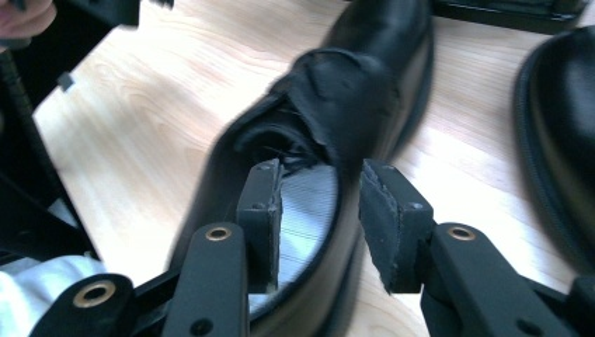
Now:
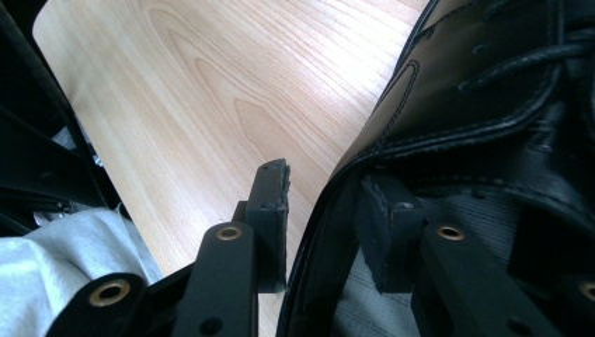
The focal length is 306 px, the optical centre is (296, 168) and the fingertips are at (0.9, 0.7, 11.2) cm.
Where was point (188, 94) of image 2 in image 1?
[151, 149]
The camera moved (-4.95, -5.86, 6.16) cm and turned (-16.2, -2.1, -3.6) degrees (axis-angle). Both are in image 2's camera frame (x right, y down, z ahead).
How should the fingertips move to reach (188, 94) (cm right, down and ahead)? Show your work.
Same point in image 1: (151, 149)
Lens distortion: small
With the camera's turn undone = (151, 149) rotated by (16.2, 2.1, 3.6) degrees = (160, 50)
Disparity in y = 50 - 94 = -44 px
Pixels from centre = 50 - 168 = -118 px
Depth = (focal length × move down - pixels from centre × move ahead) / disparity = (306 × (-5.86) - (-118) × 6.16) / (-44) = (-1793.16 - (-726.88)) / (-44) = -1066.28 / (-44) = 24.2 cm
Right of the camera = (x - centre x) × depth / focal length = (188 - 296) × 24.2 / 306 = -8.5 cm
Down from the camera = (y - centre y) × depth / focal length = (94 - 168) × 24.2 / 306 = -5.9 cm
Offset = (right, down, depth) - fingertips = (-8.5, -5.9, 24.2) - (0.9, 0.7, 11.2) = (-9.4, -6.6, 13.0) cm
Between the fingers? no
